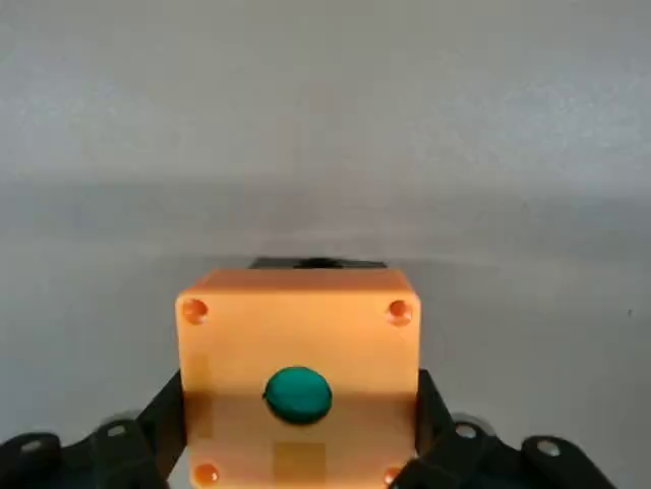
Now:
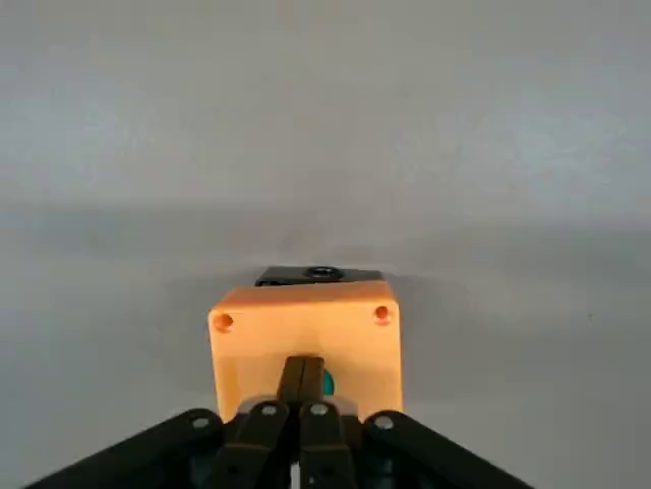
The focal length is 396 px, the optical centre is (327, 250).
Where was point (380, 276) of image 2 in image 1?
[387, 266]
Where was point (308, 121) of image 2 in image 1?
[298, 83]
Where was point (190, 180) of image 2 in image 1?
[159, 157]
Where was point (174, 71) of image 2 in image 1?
[134, 23]
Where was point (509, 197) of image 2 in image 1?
[539, 173]
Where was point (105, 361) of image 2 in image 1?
[71, 366]
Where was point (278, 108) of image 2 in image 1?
[261, 67]
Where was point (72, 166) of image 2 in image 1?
[18, 142]
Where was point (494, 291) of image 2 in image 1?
[519, 284]
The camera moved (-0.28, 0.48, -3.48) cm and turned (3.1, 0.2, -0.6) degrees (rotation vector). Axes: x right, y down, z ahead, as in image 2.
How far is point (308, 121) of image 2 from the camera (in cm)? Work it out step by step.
Same point in image 1: (298, 83)
Lens distortion: small
Corrected for the turn = (298, 83) rotated by (-3.1, -0.2, 0.6) degrees = (299, 107)
Parallax in y = 107 - 121 = -14 px
Pixels from centre = 107 - 250 = -143 px
Depth = (focal length * move down - pixels from centre * move ahead) / parallax = (396 * 0.48 - (-143) * (-3.48)) / (-14) = (190.08 - 497.64) / (-14) = -307.56 / (-14) = 22.0 cm
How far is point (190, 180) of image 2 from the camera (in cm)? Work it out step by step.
Same point in image 1: (159, 157)
Lens distortion: small
Corrected for the turn = (159, 157) rotated by (-3.1, -0.2, 0.6) degrees = (160, 177)
Parallax in x = 160 - 190 = -30 px
Pixels from centre = 160 - 327 = -167 px
Depth = (focal length * move right - pixels from centre * move ahead) / parallax = (396 * (-0.28) - (-167) * (-3.48)) / (-30) = (-110.88 - 581.16) / (-30) = -692.04 / (-30) = 23.1 cm
